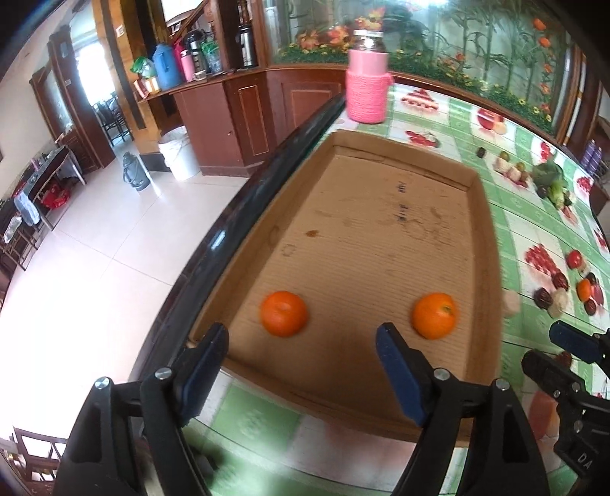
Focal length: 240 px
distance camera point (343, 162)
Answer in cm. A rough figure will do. 29 cm
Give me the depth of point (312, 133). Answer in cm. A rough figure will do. 33 cm
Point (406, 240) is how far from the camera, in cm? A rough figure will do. 21 cm
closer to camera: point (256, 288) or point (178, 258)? Point (256, 288)
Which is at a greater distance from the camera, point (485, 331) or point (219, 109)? Point (219, 109)
